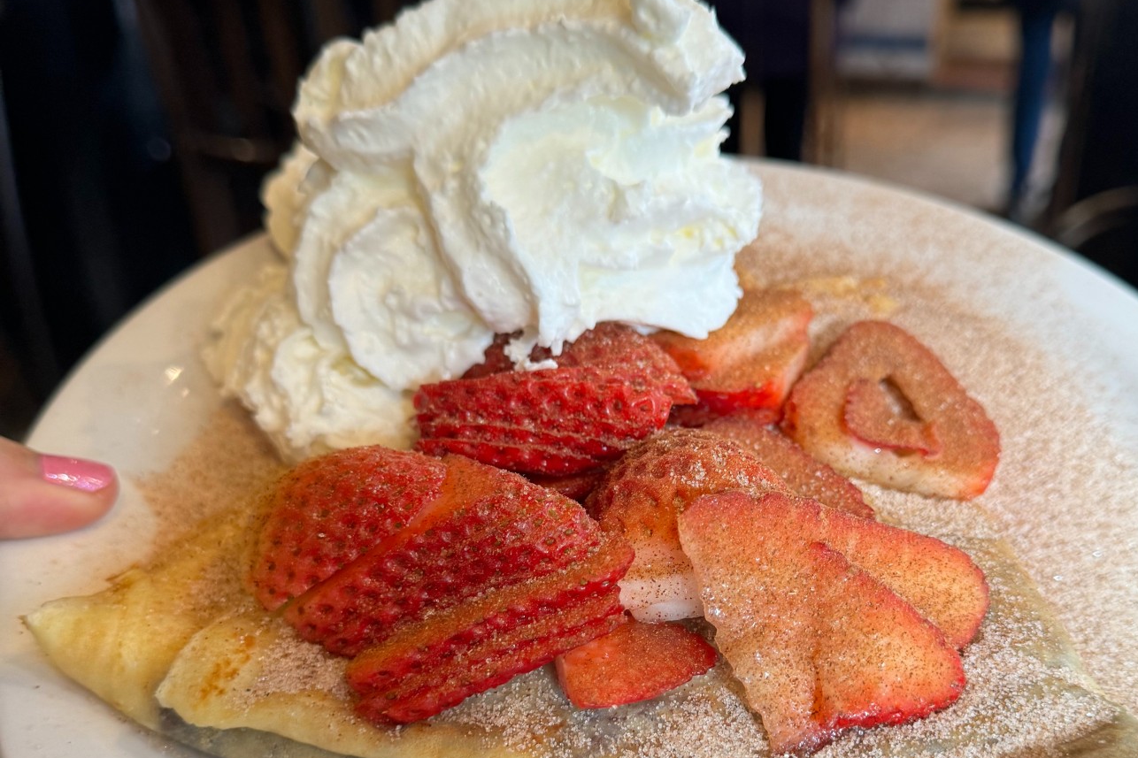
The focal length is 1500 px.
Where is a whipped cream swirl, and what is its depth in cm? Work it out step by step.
Pixel: (488, 196)
Opposite edges: (223, 385), (722, 34)
Apparent size = √((722 - 223)² + (385 - 34)²) = 610 px
Physical size ≈ 12.5 cm
Depth = focal length · physical size / apparent size = 1500 · 12.5 / 610 = 30.7 cm
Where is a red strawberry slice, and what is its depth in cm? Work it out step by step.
Pixel: (447, 555)
Opposite edges: (295, 626), (576, 503)
Apparent size = √((576 - 295)² + (626 - 503)²) = 307 px
Physical size ≈ 5.1 cm
Depth = focal length · physical size / apparent size = 1500 · 5.1 / 307 = 24.9 cm
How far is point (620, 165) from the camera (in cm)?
30.8
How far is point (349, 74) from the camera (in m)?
0.32
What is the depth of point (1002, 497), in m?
0.30
